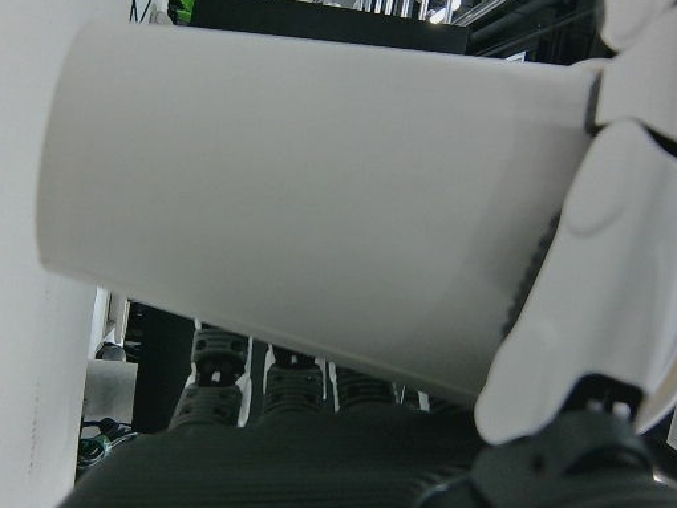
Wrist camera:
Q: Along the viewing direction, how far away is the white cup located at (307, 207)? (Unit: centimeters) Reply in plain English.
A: The white cup located at (307, 207) appears at a camera distance of 10cm.
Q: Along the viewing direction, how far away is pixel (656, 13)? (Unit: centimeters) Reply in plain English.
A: Pixel (656, 13) appears at a camera distance of 8cm.
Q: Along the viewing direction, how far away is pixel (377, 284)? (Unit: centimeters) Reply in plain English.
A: Pixel (377, 284) appears at a camera distance of 10cm.
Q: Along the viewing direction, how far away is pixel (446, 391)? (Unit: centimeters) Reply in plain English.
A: Pixel (446, 391) appears at a camera distance of 11cm.
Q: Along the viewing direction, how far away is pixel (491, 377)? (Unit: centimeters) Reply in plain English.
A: Pixel (491, 377) appears at a camera distance of 8cm.
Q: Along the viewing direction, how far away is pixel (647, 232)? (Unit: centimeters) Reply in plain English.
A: Pixel (647, 232) appears at a camera distance of 7cm.
